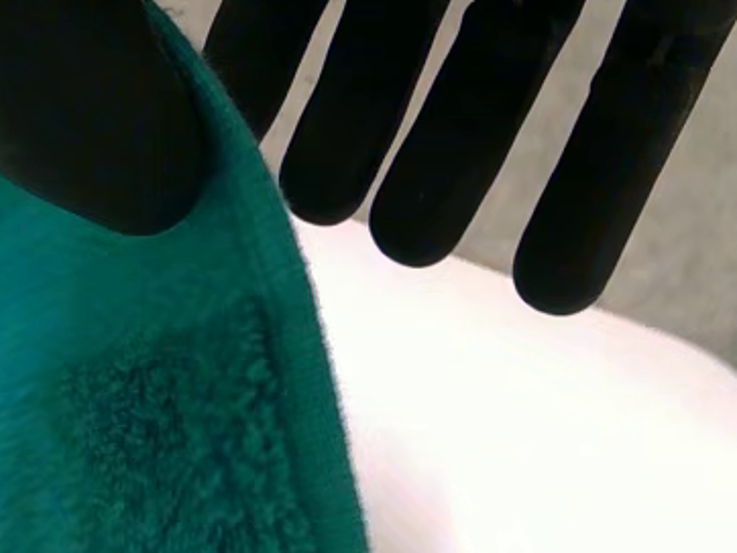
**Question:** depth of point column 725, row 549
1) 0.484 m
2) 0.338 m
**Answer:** 2

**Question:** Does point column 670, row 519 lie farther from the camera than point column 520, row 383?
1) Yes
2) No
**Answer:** 2

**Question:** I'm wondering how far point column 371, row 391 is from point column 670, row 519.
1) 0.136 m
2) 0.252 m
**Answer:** 1

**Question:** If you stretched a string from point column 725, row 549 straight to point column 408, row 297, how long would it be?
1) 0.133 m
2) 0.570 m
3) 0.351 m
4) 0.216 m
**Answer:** 4

